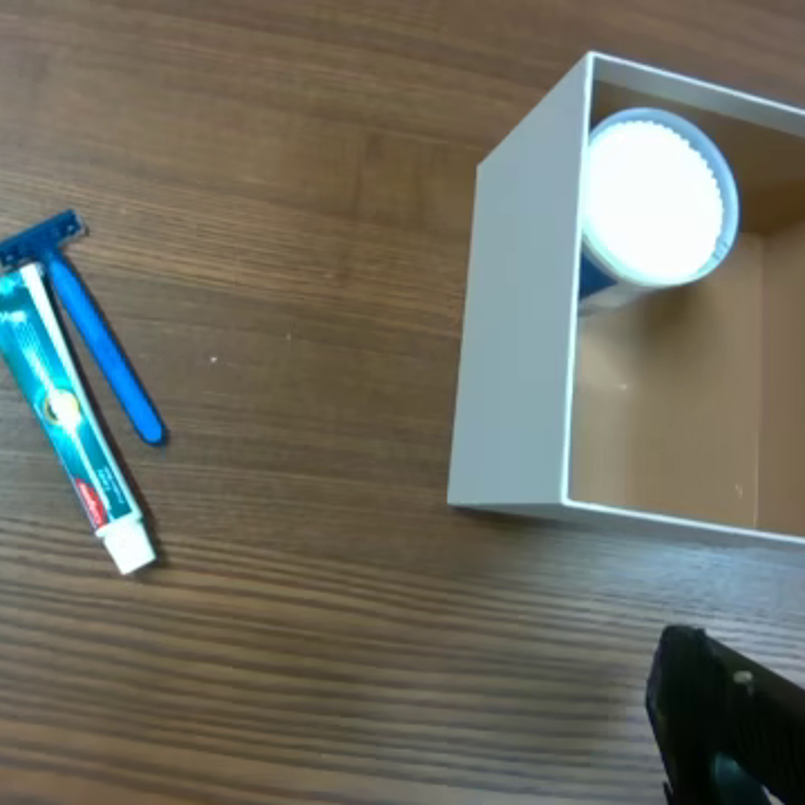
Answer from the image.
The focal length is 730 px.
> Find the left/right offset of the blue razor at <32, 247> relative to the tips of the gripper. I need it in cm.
Left by 12.3 centimeters.
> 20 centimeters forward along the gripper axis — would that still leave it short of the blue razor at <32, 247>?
Yes.
